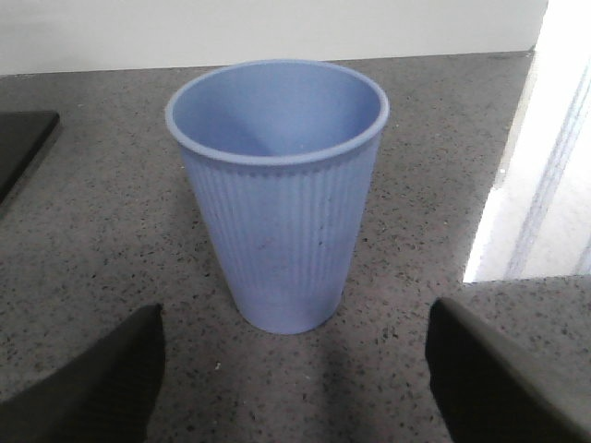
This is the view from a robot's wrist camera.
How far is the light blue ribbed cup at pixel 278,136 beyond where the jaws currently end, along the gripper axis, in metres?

0.119

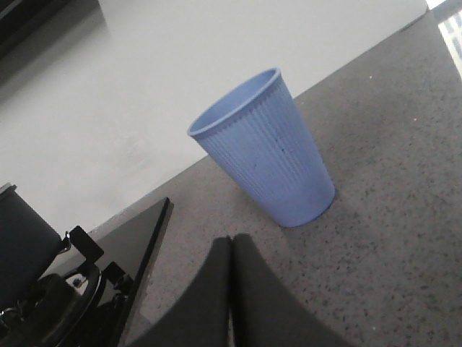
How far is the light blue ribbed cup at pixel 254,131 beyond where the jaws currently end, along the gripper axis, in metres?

0.127

